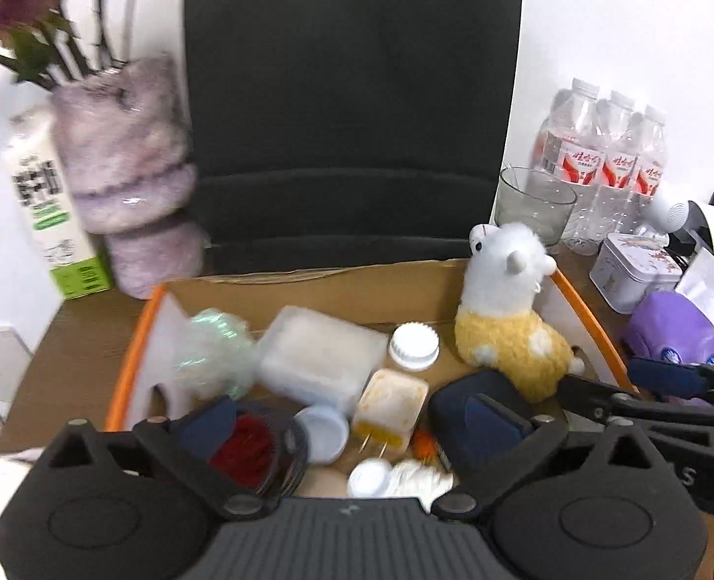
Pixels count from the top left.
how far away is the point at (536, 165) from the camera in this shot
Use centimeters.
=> 37.6 centimeters
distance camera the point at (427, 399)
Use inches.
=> 10.1 inches
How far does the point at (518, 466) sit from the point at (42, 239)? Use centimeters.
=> 44.7 centimeters
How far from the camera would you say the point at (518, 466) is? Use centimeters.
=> 6.9 centimeters
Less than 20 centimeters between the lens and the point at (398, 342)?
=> No
